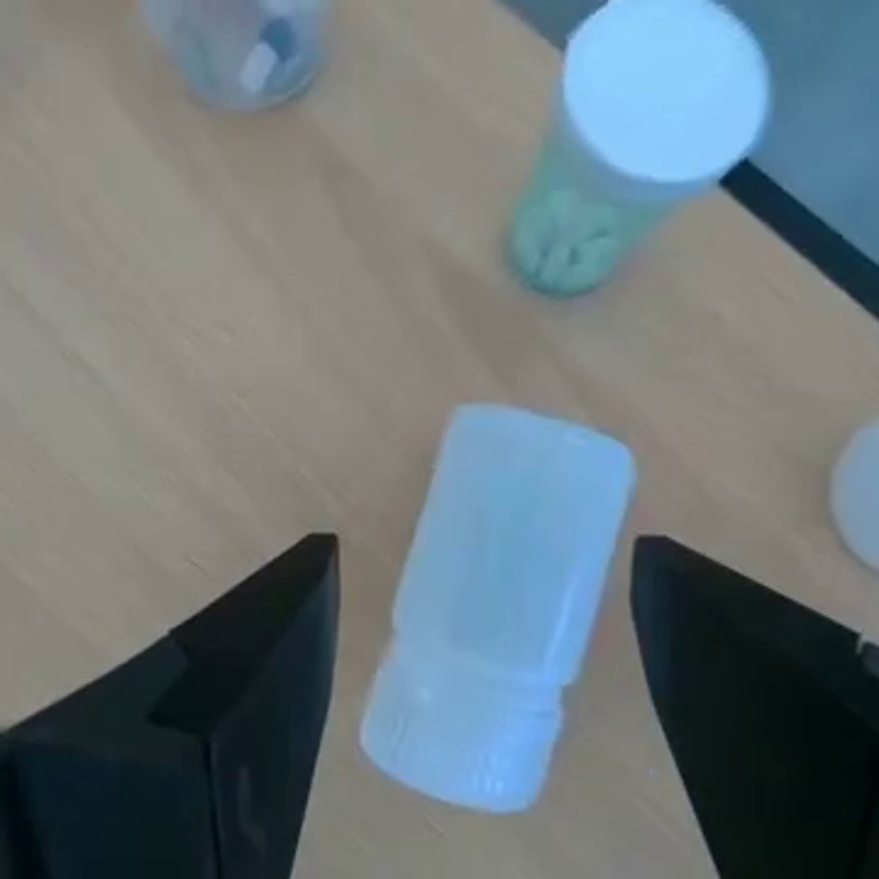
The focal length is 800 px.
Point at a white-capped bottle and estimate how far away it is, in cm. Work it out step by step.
Location: (491, 621)
Opposite edges: (439, 800), (552, 418)
Span in pixels = √((552 - 439)² + (800 - 418)²) = 398 px
Physical span ≈ 6.3 cm
Depth = focal length · physical span / span in pixels = 800 · 6.3 / 398 = 12.7 cm
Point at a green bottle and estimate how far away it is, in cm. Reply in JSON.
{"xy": [623, 135], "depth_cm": 10.0}
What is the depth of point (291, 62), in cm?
15.6
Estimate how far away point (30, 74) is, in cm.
16.1
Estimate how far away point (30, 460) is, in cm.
15.4
